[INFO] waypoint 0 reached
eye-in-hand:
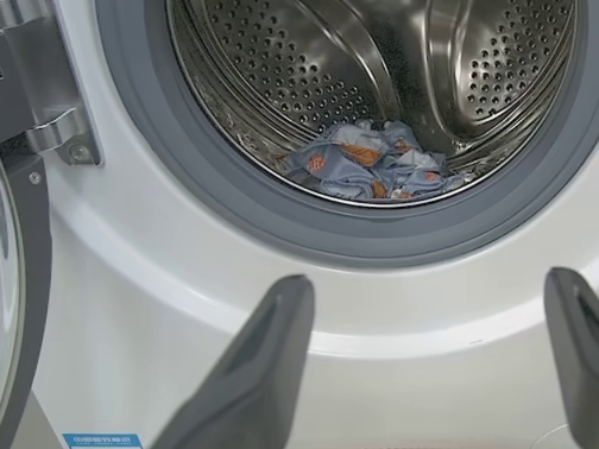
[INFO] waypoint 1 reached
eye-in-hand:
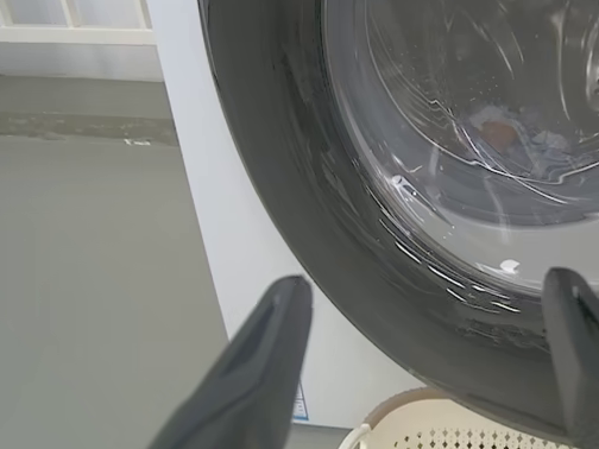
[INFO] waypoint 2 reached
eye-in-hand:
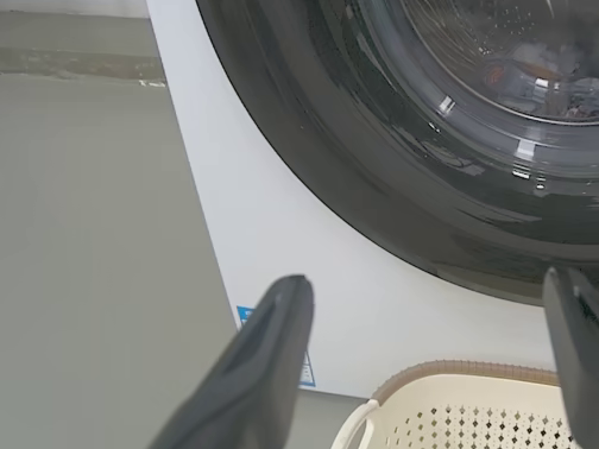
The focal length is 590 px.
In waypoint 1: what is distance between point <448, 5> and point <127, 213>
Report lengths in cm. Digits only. 86.0
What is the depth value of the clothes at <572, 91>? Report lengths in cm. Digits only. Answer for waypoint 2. 35.1
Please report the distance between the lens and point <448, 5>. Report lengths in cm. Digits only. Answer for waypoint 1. 38.9
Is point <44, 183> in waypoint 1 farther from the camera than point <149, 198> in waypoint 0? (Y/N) Y.
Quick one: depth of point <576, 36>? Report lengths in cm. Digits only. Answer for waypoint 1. 37.1
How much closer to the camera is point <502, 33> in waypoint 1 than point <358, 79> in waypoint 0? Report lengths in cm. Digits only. 24.9
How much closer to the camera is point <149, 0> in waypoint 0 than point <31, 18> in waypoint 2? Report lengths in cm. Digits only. 102.5
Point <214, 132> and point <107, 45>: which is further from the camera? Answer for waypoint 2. point <107, 45>
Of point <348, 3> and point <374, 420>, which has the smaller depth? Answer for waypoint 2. point <348, 3>
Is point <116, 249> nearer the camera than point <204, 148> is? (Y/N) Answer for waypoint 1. N.
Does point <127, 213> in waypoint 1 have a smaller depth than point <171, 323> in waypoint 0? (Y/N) N.
